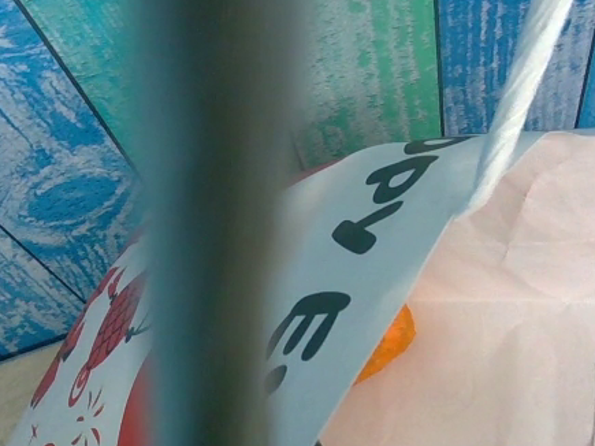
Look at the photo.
Checking the spot at pixel x=460, y=25 against the spot at pixel x=19, y=257, the one with less depth is the spot at pixel x=460, y=25.
Seen from the camera, the spot at pixel x=60, y=70 lies at a depth of 261 mm.
The distance from the spot at pixel x=19, y=257 to the spot at pixel x=501, y=84 is 332 mm.
The additional distance from the camera to the spot at pixel x=536, y=112, beyond the spot at pixel x=149, y=66, is 109 mm.
